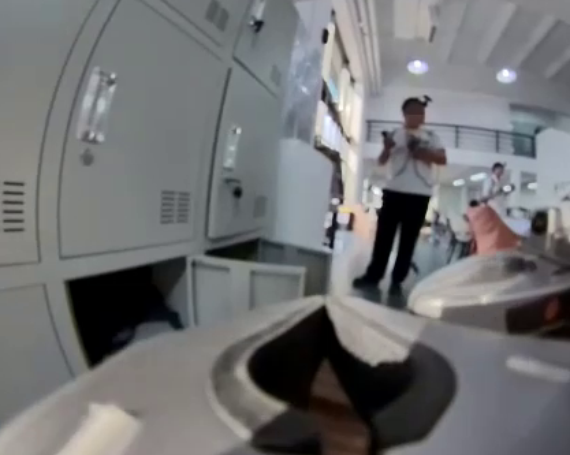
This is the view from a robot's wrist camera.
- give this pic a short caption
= robot's view beside a row of lockers
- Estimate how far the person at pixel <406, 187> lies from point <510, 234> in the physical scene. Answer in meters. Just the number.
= 1.23
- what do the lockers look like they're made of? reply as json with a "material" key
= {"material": "metal"}
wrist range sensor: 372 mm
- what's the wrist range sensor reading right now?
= the wrist range sensor reads 372 mm.
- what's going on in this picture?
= a wide-angle view past part of the robot shows grey lockers on the left, one of them open, and a person in a light top and dark trousers standing in a bright, high-ceilinged room.
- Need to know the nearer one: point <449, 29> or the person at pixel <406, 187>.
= person at pixel <406, 187>
